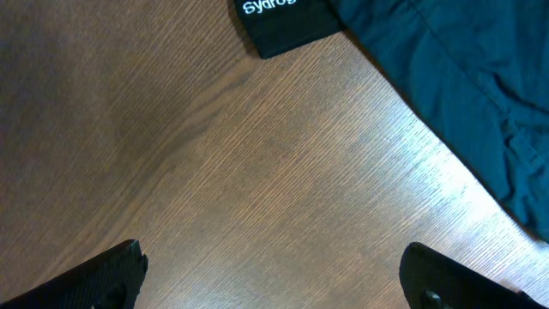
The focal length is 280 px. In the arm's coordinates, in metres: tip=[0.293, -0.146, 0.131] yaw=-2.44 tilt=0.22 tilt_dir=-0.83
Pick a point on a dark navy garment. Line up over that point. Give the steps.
Dark navy garment: pixel (458, 50)
Going straight down, the gripper lands at: (274, 159)
Offset right in the picture ≈ 0.142 m
Offset up in the picture ≈ 0.089 m
Picture right, in the arm's axes = (cos(yaw), sin(yaw)) = (cos(-2.44), sin(-2.44)) = (-0.764, -0.645)
Picture up, in the arm's axes = (-sin(yaw), cos(yaw)) = (0.645, -0.764)
Move = offset right · picture right + offset up · picture up = 0.142 · (-0.764, -0.645) + 0.089 · (0.645, -0.764) = (-0.051, -0.160) m
New position = tip + move = (0.293, -0.146) + (-0.051, -0.160) = (0.242, -0.306) m
Distance to move = √((-0.051)² + (-0.160)²) = 0.168 m
Lined up to begin with (within 0.02 m)? 0.168 ≥ 0.02, so no
